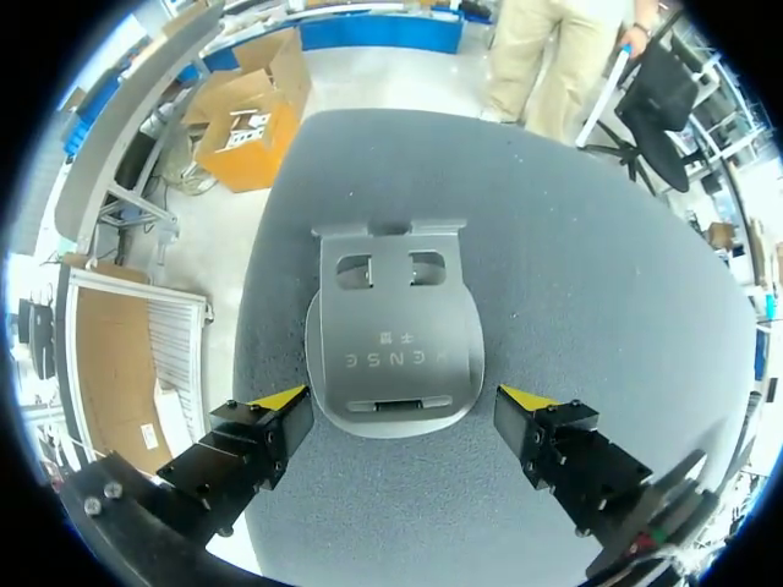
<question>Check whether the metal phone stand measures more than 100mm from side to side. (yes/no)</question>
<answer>No</answer>
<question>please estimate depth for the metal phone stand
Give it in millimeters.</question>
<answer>101</answer>
